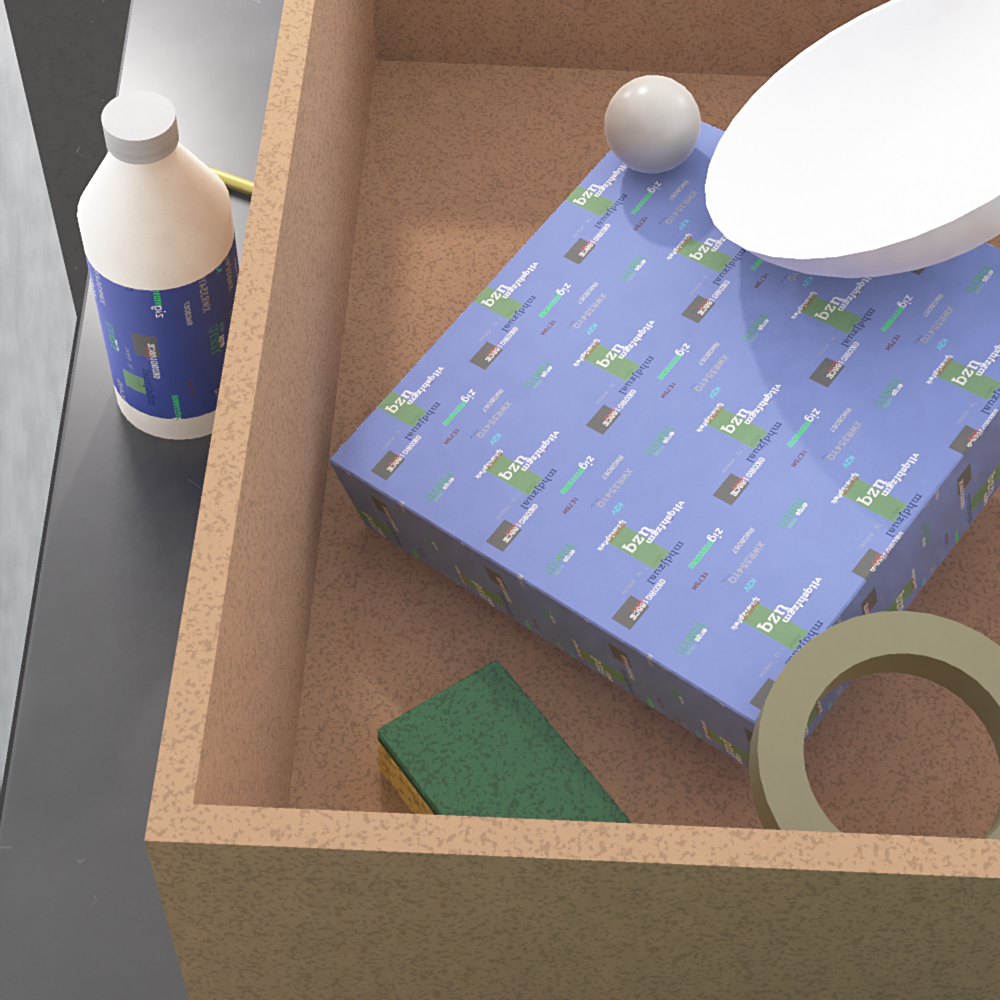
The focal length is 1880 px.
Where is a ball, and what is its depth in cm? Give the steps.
Position in the image: (652, 124)
Edge pixels: (604, 124), (700, 124)
Apparent size = 700 - 604 = 96 px
Actual size ≈ 4.2 cm
Distance = focal length · actual size / apparent size = 1880 · 4.2 / 96 = 82.2 cm
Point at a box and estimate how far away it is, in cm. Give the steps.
Position in the image: (689, 444)
Edge pixels: (513, 258), (930, 576)
Apparent size = √((930 - 513)² + (576 - 258)²) = 524 px
Actual size ≈ 23.2 cm
Distance = focal length · actual size / apparent size = 1880 · 23.2 / 524 = 83.2 cm
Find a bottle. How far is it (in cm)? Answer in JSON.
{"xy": [160, 268], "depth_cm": 79.1}
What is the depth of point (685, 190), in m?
0.839
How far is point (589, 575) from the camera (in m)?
0.743
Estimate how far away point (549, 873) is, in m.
0.523
